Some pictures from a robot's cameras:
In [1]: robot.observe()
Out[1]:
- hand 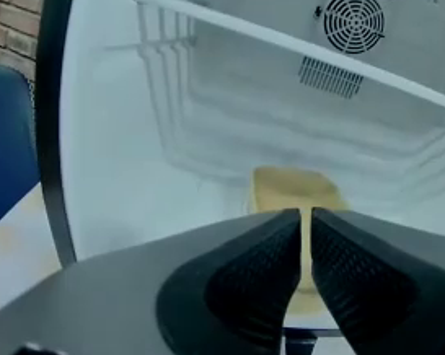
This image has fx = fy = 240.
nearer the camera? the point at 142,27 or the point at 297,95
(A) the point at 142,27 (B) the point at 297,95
A
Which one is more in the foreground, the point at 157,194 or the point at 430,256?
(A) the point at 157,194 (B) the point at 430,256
B
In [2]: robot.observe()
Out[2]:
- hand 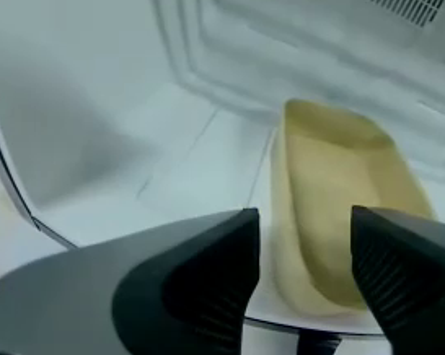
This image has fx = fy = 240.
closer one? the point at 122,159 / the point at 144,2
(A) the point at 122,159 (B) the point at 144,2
B
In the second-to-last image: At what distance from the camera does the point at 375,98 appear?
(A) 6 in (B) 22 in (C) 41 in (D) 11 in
D
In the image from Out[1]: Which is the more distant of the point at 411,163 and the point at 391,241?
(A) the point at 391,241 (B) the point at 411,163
B
